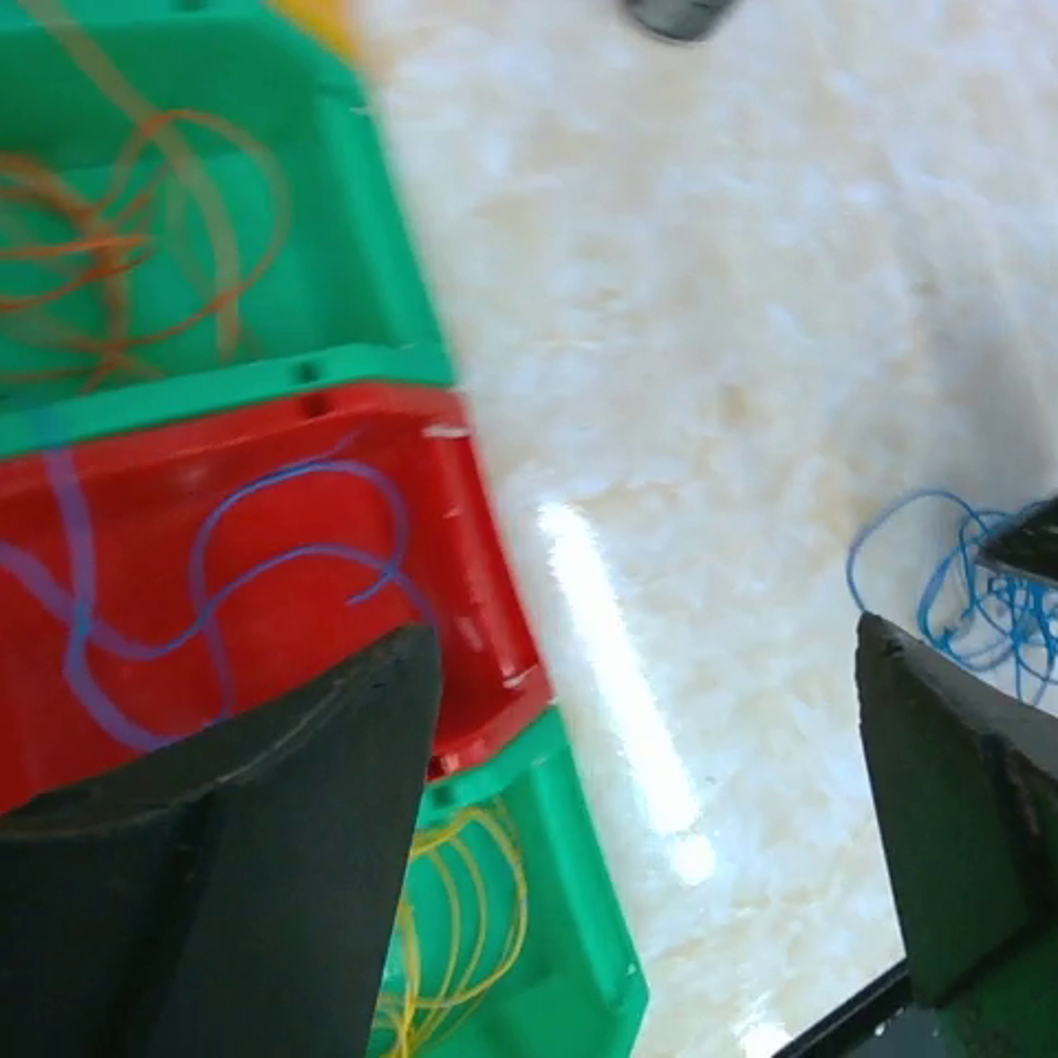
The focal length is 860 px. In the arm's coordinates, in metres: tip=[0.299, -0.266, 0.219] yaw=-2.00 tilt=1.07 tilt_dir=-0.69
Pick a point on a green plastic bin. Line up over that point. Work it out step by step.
Green plastic bin: at (569, 1001)
Spot straight below the gripper: (431, 648)
Gap right in the image ≈ 0.049 m
Gap up in the image ≈ -0.129 m
Image right, in the arm's axes = (cos(yaw), sin(yaw)) = (cos(-2.00), sin(-2.00)) = (-0.416, -0.909)
Image up, in the arm's axes = (-sin(yaw), cos(yaw)) = (0.909, -0.416)
Move = gap right × image right + gap up × image up = 0.049 × (-0.416, -0.909) + (-0.129) × (0.909, -0.416) = (-0.138, 0.009) m
Target = tip + move = (0.299, -0.266) + (-0.138, 0.009) = (0.161, -0.257) m
Distance to move = √((-0.138)² + 0.009²) = 0.138 m
Lined up before the move (within 0.02 m)? 0.138 ≥ 0.02, so no
